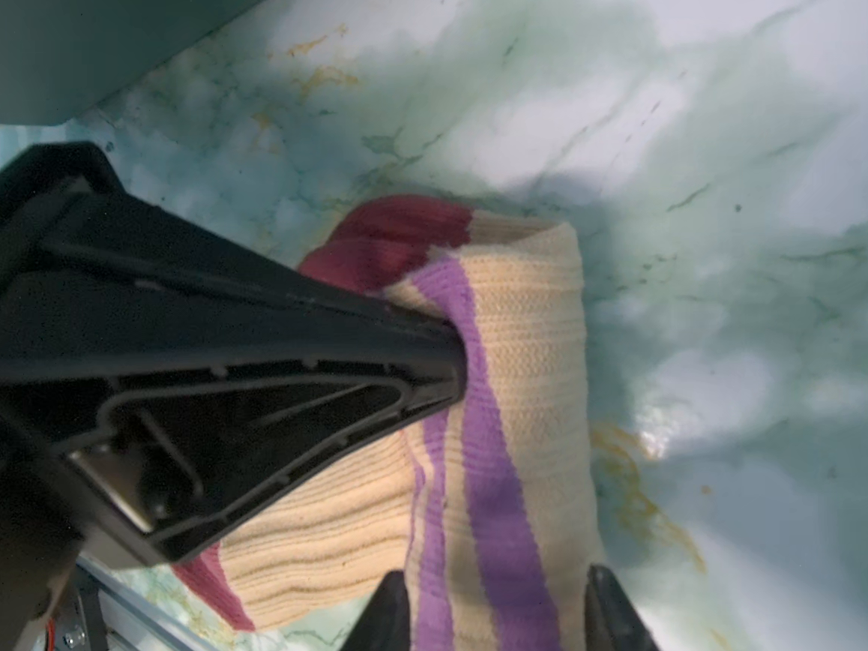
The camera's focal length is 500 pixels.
From the gripper's fingertips, is the fabric at pixel (523, 383) at most 1.8cm away in a straight line? Write 1 for yes and 0 for no.
0
If the robot picked up the fabric at pixel (523, 383) and carried it over to the striped cuff at pixel (512, 636), would it move up or down in the image?
down
